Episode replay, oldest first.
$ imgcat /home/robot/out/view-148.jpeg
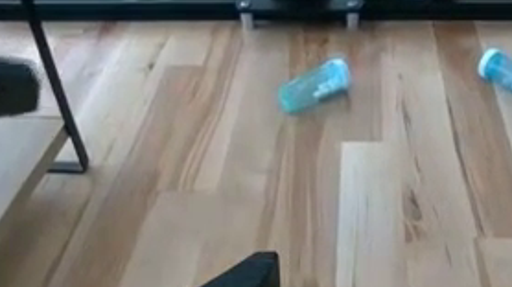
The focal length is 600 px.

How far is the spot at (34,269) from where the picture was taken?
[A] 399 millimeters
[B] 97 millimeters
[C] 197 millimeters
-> A
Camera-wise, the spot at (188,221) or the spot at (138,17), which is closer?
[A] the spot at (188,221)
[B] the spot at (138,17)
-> A
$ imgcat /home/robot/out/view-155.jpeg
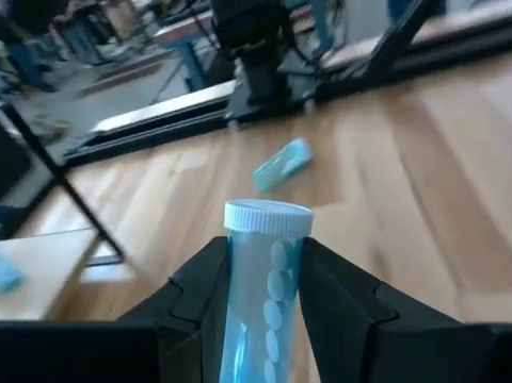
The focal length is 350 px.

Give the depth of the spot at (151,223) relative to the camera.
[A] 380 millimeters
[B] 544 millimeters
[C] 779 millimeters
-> A
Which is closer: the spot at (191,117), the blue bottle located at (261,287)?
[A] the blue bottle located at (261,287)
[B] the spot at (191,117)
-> A
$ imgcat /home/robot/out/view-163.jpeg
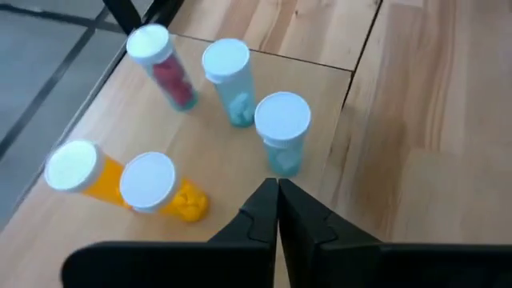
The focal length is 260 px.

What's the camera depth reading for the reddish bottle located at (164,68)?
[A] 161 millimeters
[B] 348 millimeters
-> A
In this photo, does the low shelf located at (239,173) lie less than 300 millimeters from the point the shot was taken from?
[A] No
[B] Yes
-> B
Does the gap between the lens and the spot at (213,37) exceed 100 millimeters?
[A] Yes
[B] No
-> A
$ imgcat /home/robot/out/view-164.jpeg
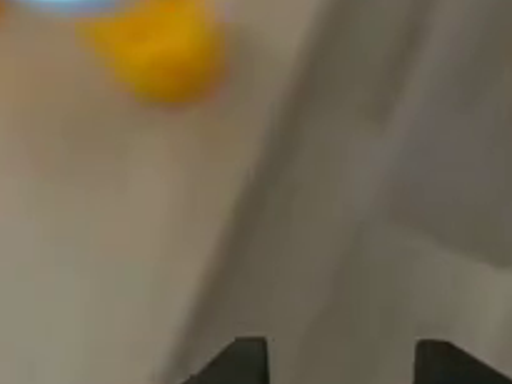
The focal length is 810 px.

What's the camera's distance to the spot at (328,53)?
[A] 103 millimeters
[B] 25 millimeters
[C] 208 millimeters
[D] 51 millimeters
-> C
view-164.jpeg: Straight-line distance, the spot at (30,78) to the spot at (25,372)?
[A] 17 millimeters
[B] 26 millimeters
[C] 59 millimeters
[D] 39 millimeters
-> C
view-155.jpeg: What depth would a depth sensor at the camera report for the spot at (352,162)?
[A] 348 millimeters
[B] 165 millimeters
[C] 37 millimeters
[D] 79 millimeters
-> A
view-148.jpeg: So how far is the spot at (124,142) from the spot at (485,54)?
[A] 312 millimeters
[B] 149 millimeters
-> A
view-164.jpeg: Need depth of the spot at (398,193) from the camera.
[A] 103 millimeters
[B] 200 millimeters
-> B
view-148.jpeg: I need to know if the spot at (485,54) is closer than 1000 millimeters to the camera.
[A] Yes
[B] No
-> A
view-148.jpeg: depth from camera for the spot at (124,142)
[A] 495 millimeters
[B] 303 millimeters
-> A
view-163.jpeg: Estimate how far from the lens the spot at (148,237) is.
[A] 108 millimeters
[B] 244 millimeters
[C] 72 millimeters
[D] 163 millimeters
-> D
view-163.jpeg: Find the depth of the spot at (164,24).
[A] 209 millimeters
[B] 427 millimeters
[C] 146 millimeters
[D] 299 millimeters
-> D
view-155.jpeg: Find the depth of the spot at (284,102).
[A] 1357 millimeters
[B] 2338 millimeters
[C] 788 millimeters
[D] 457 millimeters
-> D
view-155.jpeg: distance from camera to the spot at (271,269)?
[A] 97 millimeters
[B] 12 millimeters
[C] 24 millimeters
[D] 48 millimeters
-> A
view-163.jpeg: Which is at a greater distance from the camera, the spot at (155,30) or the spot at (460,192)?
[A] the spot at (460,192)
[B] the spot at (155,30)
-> A
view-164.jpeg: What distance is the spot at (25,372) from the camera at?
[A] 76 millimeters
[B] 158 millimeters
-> B
